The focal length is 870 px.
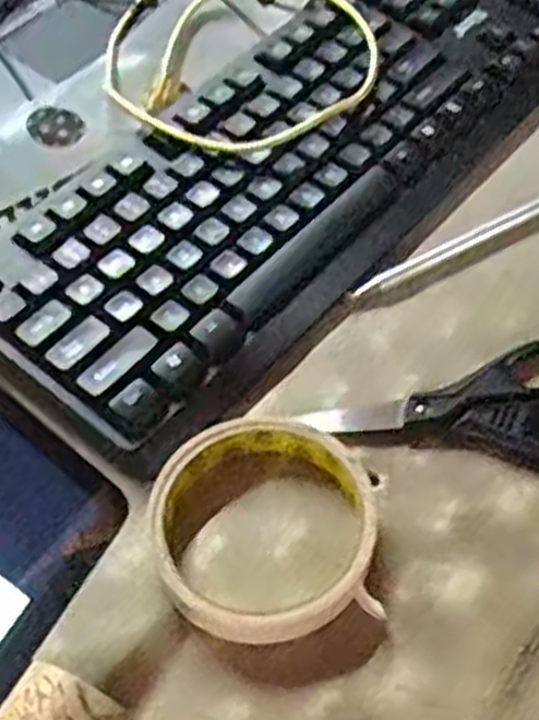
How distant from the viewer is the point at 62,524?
0.986ft

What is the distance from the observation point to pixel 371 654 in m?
0.320

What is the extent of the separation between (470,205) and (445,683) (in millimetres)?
234

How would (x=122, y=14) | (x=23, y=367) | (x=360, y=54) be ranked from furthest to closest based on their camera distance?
1. (x=122, y=14)
2. (x=360, y=54)
3. (x=23, y=367)

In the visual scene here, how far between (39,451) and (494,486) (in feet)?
0.599

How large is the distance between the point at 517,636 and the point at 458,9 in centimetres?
36.1

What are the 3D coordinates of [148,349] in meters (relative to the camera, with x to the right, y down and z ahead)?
(-0.051, -0.005, 0.375)

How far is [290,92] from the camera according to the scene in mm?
464

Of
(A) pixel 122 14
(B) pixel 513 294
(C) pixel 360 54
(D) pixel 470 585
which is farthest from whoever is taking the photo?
(A) pixel 122 14

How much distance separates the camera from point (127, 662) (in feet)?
1.056

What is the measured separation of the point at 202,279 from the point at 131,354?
0.049 metres

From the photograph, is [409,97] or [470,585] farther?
[409,97]

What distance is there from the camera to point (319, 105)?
0.459 meters

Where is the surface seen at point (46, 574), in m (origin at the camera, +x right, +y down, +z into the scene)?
(-0.074, 0.071, 0.295)

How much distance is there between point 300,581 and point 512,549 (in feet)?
0.287

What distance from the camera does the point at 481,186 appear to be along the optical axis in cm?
44.2

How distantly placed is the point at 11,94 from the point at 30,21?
0.068 meters

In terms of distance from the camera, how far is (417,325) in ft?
1.361

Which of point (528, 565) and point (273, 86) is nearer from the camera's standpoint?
point (528, 565)

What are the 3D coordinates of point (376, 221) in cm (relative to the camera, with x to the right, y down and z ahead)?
(5.3, -6.8, 42.5)

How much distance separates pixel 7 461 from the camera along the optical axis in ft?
0.964

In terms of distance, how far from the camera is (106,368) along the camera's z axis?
369 mm

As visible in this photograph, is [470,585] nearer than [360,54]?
Yes
